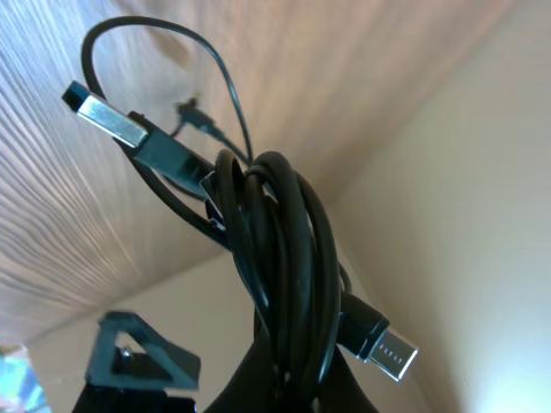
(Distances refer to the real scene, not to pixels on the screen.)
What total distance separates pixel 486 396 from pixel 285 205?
917 mm

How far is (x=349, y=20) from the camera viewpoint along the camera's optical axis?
1.025 feet

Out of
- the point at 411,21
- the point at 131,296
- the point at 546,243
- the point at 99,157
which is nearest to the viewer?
the point at 99,157

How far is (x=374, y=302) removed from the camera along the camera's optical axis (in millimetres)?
1048

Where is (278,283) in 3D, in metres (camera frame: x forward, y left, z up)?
(0.078, -0.001, -0.016)

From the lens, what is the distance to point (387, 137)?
2.295ft

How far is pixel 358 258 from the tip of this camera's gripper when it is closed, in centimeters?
97.0

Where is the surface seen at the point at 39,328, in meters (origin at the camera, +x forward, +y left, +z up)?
(0.764, 0.469, -0.244)

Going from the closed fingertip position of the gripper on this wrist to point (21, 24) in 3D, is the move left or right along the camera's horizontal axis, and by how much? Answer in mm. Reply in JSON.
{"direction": "left", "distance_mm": 130}

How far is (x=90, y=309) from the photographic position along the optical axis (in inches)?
32.53

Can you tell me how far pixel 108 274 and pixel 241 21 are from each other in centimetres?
53.2

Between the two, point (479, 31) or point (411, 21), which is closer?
point (411, 21)

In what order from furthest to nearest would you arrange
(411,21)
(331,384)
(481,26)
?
1. (481,26)
2. (411,21)
3. (331,384)

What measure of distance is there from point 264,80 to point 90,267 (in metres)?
0.412

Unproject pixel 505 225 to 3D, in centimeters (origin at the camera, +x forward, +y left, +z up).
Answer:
(56.1, -36.2, -3.0)

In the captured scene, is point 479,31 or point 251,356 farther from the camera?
point 479,31

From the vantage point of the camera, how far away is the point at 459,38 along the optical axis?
1.476 feet

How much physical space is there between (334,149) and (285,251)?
56.0cm

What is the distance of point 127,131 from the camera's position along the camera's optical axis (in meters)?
0.109

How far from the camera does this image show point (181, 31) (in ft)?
0.789

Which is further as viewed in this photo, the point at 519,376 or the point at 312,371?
the point at 519,376

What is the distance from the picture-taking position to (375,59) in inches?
15.63

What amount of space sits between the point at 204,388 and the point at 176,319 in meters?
0.174

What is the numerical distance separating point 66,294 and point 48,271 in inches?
5.81

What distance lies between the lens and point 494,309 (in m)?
0.650

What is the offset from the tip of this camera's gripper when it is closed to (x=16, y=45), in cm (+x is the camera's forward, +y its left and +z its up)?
(10.4, 13.9, 11.7)

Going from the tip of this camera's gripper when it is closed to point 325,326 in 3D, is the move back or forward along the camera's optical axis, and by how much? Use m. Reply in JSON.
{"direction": "back", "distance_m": 0.023}
